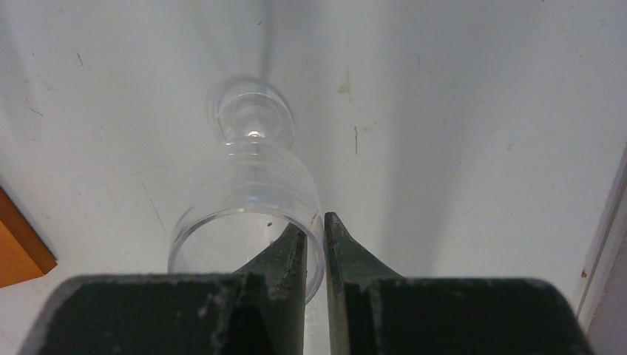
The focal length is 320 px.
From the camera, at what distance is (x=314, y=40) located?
0.835 feet

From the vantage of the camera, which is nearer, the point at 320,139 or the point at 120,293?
the point at 120,293

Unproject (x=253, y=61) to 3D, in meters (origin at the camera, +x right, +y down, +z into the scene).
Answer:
(-0.051, -0.096, 0.260)

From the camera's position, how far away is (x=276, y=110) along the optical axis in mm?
276

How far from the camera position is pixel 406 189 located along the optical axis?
1.001ft

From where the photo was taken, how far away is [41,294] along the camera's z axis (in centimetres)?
35.5

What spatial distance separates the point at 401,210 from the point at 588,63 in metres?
0.198

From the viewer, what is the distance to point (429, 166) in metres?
0.296

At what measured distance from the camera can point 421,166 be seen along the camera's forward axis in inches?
11.65

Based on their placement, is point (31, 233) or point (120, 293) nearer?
point (120, 293)

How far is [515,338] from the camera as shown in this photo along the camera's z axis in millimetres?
29

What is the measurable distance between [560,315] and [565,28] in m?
0.311

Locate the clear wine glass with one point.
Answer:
[248,181]

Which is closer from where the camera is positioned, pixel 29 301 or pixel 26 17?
pixel 26 17

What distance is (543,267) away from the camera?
0.342 metres

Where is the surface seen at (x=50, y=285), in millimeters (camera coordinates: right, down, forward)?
(-295, 119, 350)

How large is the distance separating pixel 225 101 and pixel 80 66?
0.401ft

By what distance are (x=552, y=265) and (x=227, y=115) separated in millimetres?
371
